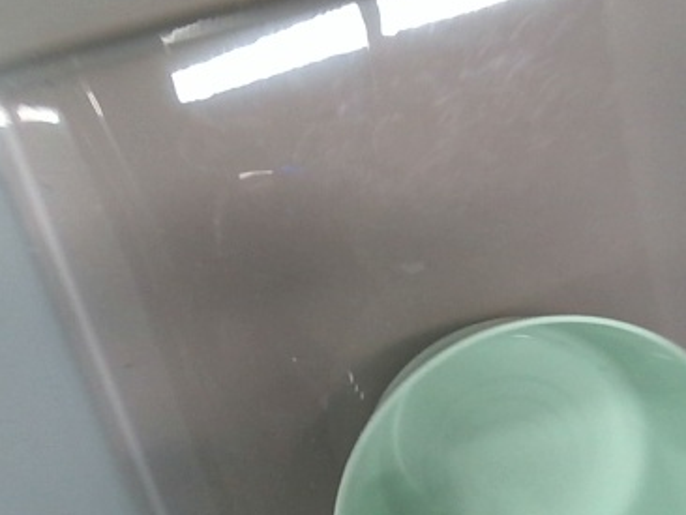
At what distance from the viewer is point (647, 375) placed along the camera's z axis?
220mm

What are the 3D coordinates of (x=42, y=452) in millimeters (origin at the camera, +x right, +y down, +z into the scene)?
(-88, 57, 218)

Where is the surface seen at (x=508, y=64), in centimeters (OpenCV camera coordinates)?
(4.9, -5.7, 21.4)

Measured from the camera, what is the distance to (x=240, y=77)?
21.0cm

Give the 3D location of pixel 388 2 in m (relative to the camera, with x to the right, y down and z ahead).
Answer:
(0.013, -0.072, 0.209)

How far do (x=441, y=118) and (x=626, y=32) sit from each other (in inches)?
2.44

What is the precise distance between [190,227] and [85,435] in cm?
6.9

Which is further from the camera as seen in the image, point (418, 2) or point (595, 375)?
point (595, 375)

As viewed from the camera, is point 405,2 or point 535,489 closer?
point 405,2

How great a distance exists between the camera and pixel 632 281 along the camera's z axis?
0.744ft

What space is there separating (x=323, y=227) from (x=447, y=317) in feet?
0.156

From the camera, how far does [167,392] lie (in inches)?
8.72

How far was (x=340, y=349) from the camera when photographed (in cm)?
22.4

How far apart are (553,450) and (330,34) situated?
149mm

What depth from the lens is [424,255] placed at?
0.726 feet

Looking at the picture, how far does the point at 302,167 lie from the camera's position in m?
0.215

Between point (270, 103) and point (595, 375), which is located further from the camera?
point (595, 375)

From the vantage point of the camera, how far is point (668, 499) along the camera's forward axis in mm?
221

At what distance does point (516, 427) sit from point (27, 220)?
6.28 inches

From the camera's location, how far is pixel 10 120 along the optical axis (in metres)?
0.207

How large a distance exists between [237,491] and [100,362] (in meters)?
0.058
